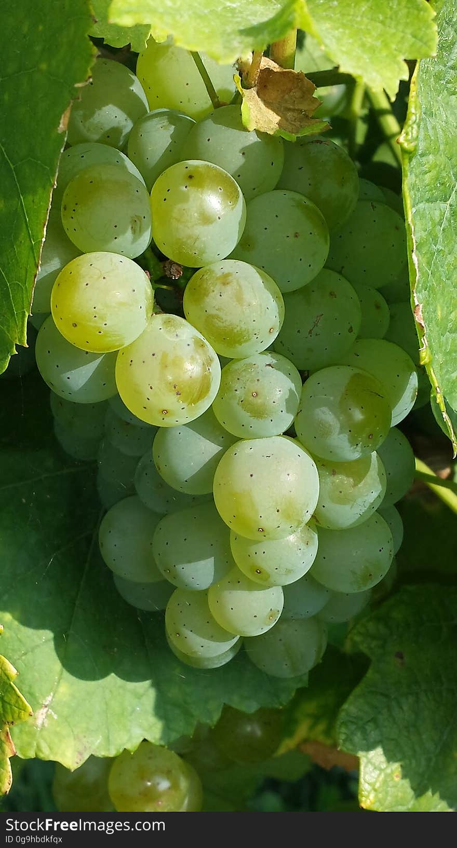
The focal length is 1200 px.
- the grape cluster near [287, 352] size along longest axis: 9.5 cm
- distance camera to the grape cluster near [287, 352]: 18.0 cm
- width across the green grape near [168, 372]: 1.5 cm
- the grape cluster near [287, 352] span across: 5.4 cm
- the green grape near [168, 372] depth: 16.5 cm
